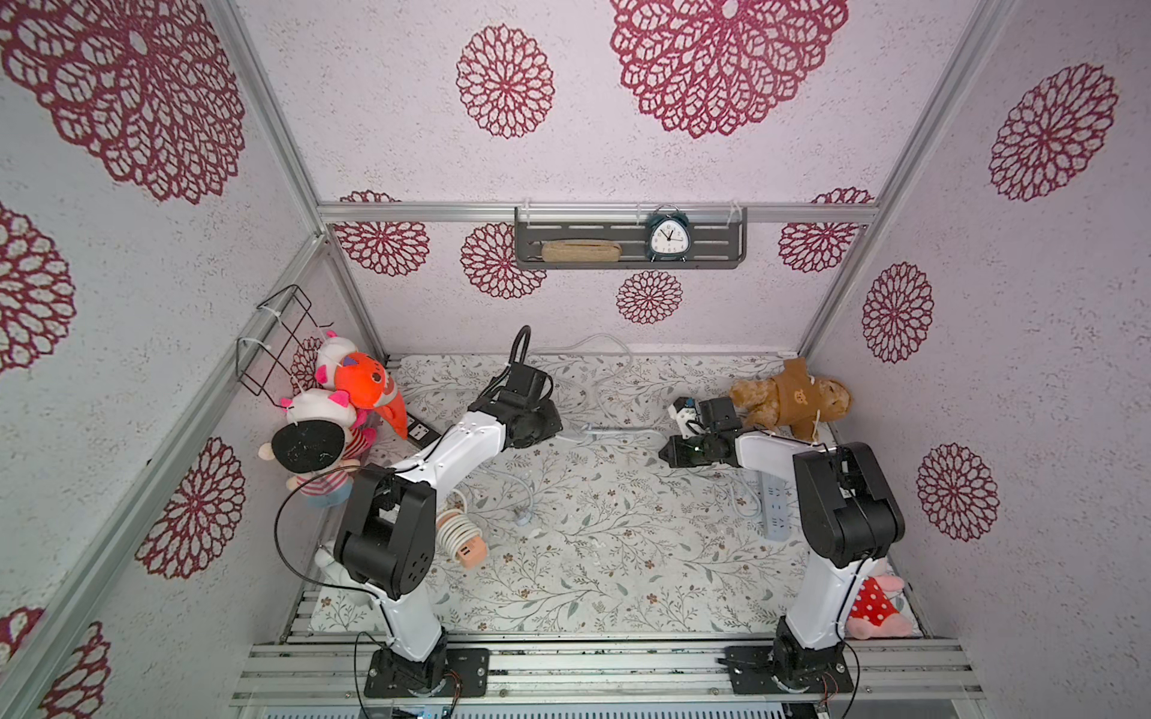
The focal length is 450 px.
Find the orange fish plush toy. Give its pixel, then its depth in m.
(365, 383), 0.906 m
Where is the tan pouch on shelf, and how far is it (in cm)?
(553, 250), 89.6 cm
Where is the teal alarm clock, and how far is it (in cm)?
(663, 242), 91.7 cm
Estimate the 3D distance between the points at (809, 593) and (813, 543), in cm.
10.9
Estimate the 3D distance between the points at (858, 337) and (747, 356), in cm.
27.1
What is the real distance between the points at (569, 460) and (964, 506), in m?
0.739
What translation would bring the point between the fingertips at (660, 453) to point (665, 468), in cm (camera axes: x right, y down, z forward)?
1.3, 3.4, 1.0
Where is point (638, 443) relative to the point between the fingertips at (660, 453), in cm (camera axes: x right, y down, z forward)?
-4.3, -1.9, 5.1
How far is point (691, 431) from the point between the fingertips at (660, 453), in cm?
11.3
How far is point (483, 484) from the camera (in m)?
0.992
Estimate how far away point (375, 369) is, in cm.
92.8
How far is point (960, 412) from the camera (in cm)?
79.3
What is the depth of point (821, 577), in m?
0.579
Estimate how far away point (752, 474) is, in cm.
100.2
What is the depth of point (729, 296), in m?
1.151
